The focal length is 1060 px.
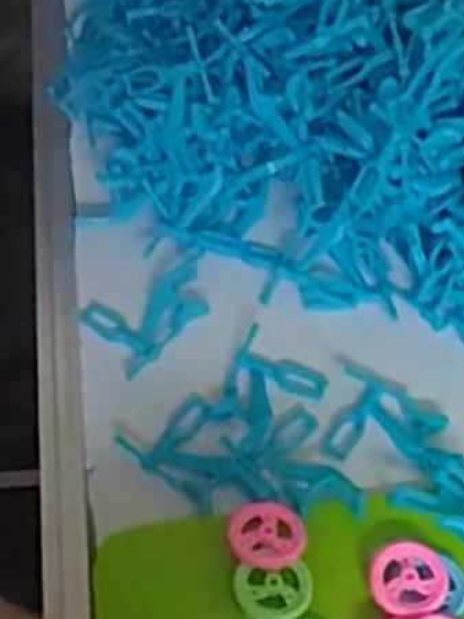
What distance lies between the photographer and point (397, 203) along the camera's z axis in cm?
45.9

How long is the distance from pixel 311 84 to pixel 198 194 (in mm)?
71

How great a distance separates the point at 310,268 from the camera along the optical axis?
492 mm

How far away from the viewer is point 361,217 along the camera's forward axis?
1.556 ft

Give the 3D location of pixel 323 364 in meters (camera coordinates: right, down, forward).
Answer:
(0.041, 0.024, 0.470)

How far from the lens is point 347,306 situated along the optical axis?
0.48 metres

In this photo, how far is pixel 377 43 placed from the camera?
46.2 cm

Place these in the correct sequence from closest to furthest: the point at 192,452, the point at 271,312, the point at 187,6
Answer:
the point at 192,452
the point at 271,312
the point at 187,6

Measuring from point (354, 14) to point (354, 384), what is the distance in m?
0.16

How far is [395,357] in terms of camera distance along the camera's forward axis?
47.0cm

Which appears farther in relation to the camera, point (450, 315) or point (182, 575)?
point (450, 315)

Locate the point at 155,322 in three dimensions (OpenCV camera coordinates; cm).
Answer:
(-3.3, 0.6, 46.3)

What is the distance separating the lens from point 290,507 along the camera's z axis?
0.42 meters

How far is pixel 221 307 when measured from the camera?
485 mm

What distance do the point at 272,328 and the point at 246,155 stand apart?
79 millimetres

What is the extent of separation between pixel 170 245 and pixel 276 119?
73mm

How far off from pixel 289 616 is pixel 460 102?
22.3 centimetres

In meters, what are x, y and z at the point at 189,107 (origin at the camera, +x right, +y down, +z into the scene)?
(-0.018, -0.089, 0.473)

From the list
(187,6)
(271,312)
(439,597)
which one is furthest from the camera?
(187,6)

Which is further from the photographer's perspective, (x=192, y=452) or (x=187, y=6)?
(x=187, y=6)

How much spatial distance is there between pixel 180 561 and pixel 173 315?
11.1cm

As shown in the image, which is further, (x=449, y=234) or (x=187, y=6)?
(x=187, y=6)

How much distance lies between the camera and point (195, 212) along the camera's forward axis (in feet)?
1.62
